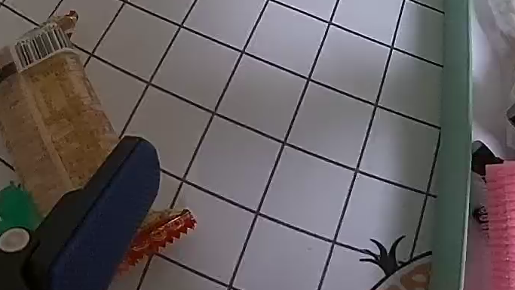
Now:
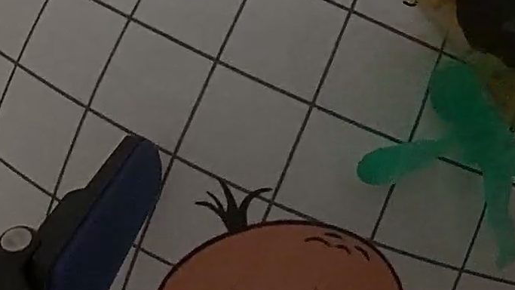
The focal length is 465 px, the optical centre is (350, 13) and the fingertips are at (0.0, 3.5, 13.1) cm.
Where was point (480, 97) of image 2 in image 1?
[27, 209]
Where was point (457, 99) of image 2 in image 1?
[12, 210]
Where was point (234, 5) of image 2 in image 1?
out of view
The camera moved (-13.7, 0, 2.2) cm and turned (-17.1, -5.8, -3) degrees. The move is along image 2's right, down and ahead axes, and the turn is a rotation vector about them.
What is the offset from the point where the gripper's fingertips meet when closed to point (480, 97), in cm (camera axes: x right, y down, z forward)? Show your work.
Match in image 1: (27, 209)
Lens distortion: too large to triangulate
Depth ≈ 12.9 cm
Right of the camera ≈ 3.8 cm
Down from the camera ≈ 2.4 cm
Offset = (right, down, depth) - fingertips = (3.8, 2.4, 12.9) - (0.0, 3.5, 13.1) = (3.8, -1.1, -0.2) cm
Between the fingers? maybe
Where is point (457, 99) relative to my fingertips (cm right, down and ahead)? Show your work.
Match in image 1: (12, 210)
Lens distortion: too large to triangulate
Depth ≈ 13.0 cm
Right of the camera = (x - centre x) · depth / focal length = (457 - 350) · 13.0 / 465 = 3.0 cm
Down from the camera = (y - centre y) · depth / focal length = (99 - 13) · 13.0 / 465 = 2.4 cm
Offset = (right, down, depth) - fingertips = (3.0, 2.4, 13.0) - (0.0, 3.5, 13.1) = (3.0, -1.1, -0.1) cm
Between the fingers? maybe
